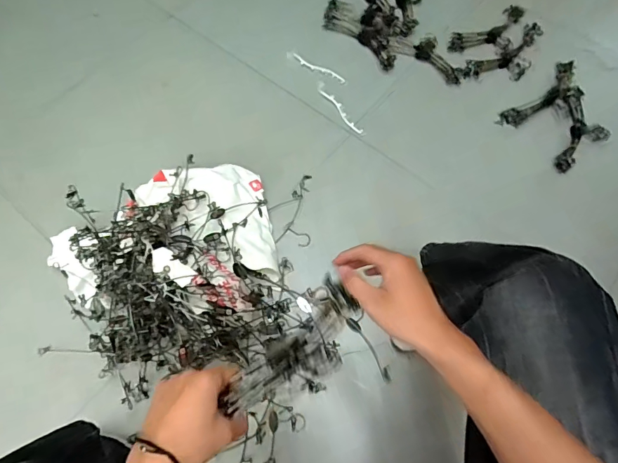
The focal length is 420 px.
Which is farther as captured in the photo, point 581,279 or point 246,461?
point 246,461

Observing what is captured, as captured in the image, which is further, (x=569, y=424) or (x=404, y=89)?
(x=404, y=89)

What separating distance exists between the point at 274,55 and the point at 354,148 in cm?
43.1

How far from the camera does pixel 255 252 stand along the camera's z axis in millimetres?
1015

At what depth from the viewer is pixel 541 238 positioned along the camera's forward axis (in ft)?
3.898

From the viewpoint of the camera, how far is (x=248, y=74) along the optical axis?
4.282 ft

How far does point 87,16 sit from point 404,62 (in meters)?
1.231

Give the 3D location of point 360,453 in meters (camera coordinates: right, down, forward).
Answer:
(0.107, 0.466, 0.887)

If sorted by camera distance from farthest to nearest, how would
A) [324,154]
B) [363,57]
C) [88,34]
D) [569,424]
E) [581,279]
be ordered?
[88,34], [363,57], [324,154], [581,279], [569,424]

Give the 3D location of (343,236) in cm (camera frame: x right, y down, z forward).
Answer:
(8.7, 1.1, 106.9)

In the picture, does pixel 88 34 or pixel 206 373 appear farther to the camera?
pixel 88 34

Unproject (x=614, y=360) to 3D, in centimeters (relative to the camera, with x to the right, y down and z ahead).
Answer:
(30.7, 13.0, 43.3)

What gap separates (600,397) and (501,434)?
0.367ft

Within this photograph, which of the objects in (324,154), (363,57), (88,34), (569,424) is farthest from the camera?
(88,34)

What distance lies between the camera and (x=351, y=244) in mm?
1077

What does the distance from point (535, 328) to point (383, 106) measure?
3.131 ft

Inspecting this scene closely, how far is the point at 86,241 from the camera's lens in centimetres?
89.7

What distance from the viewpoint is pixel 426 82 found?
1.279m

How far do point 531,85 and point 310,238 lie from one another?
2.588ft

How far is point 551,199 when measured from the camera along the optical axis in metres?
1.174

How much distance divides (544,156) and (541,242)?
23.8 centimetres

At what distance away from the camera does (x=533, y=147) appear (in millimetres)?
1189

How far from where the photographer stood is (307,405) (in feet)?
3.044
